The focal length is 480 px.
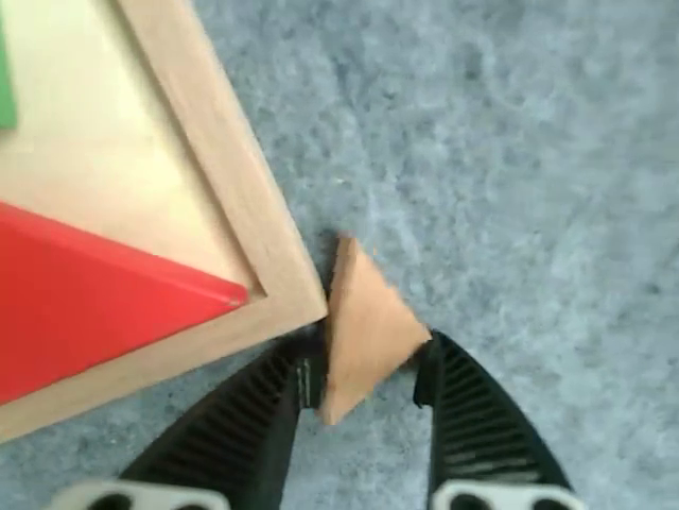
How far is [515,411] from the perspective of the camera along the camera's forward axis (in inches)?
3.67

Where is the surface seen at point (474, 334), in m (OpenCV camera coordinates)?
(0.030, 0.019, 0.118)

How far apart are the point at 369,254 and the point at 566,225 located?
0.045 metres

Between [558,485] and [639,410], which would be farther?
[639,410]

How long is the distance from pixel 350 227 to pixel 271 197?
20 mm

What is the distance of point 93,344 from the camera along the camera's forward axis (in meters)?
0.106

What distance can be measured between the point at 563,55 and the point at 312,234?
0.063m

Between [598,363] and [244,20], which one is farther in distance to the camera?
[598,363]

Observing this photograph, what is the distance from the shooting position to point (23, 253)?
0.318 ft

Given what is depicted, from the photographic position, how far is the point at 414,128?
0.328 feet

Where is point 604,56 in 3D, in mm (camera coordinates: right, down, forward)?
(50, -40, 96)

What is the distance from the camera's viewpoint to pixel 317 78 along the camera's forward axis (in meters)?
0.096

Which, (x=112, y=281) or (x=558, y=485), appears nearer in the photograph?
(x=558, y=485)

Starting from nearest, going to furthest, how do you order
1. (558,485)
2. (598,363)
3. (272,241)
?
1. (558,485)
2. (272,241)
3. (598,363)

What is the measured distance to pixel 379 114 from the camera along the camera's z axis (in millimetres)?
99

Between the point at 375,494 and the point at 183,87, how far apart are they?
0.116m

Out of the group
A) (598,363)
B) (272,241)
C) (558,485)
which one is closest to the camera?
(558,485)

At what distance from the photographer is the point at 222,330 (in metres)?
0.107

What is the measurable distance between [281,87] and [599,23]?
64mm

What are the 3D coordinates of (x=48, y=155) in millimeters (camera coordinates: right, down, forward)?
(-61, -20, 97)

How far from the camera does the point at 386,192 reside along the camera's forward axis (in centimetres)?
10.5

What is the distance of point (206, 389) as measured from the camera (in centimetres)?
12.3
